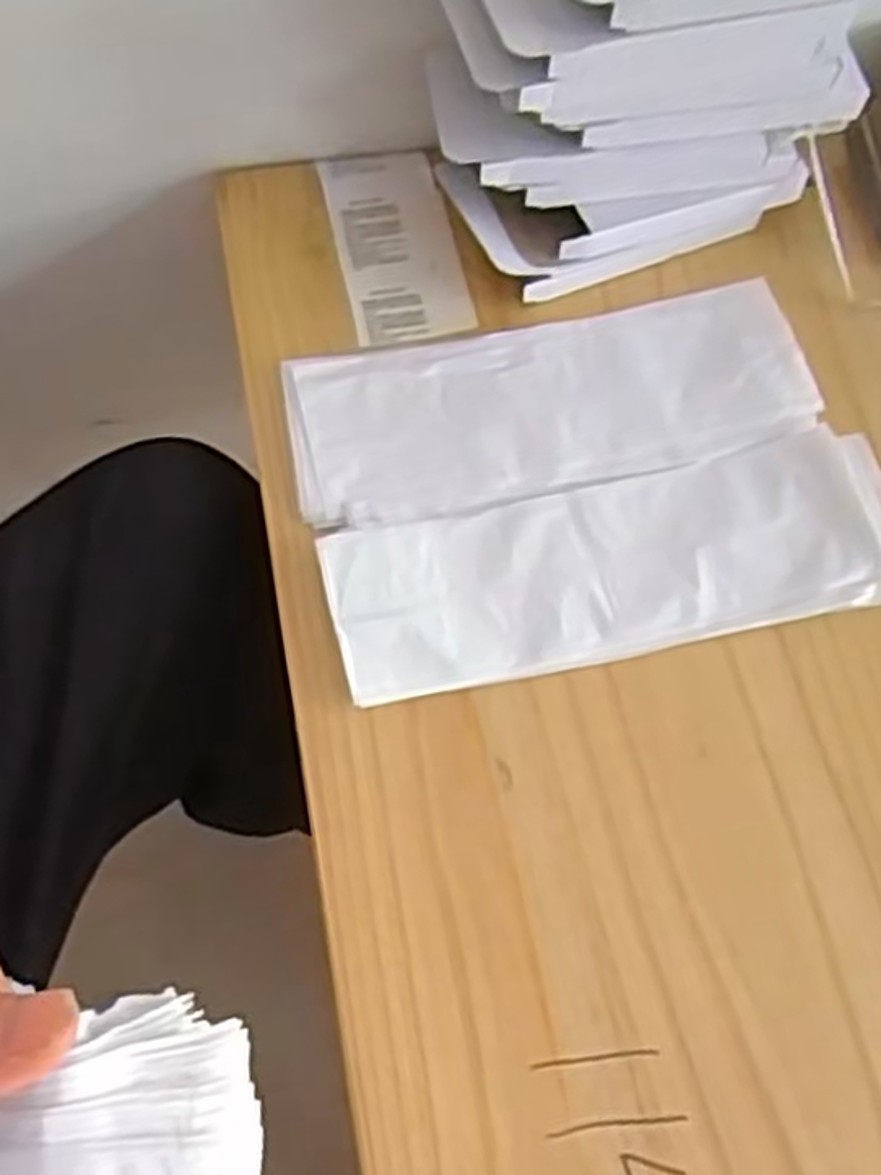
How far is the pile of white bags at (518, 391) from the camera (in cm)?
53.6
